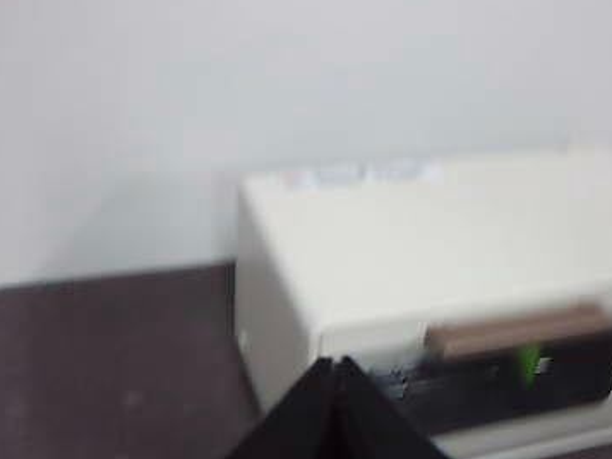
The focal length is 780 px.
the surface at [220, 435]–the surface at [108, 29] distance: 15 inches.
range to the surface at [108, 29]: 29 inches.
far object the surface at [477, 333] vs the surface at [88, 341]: The surface at [88, 341].
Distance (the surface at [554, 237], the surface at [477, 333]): 5 inches.
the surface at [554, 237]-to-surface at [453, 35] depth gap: 10 inches.
